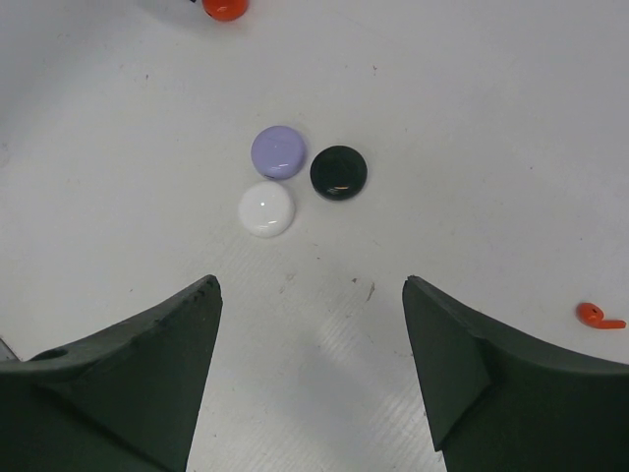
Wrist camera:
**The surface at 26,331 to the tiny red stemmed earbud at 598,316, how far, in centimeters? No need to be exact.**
Looks like 47 cm.

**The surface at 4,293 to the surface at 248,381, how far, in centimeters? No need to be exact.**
Looks like 24 cm.

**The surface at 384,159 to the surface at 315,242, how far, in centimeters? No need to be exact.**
Looks like 10 cm.

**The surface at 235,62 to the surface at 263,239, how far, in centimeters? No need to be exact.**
Looks like 19 cm.

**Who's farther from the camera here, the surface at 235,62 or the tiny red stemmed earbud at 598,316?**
The surface at 235,62 is farther.

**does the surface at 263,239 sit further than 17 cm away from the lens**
Yes.

